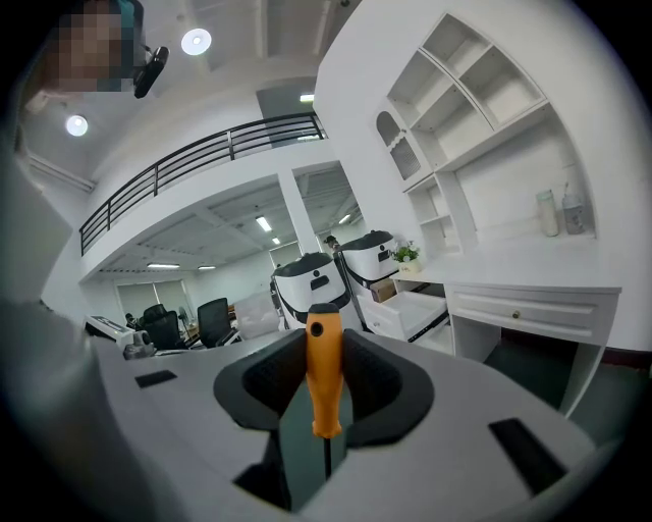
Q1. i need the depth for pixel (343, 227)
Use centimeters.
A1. 588.0

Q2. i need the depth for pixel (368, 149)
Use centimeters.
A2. 145.7

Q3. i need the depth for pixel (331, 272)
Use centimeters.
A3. 128.4

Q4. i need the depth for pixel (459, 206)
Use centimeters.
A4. 74.1

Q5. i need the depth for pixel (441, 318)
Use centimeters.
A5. 56.7

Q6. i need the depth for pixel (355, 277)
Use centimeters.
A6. 143.9

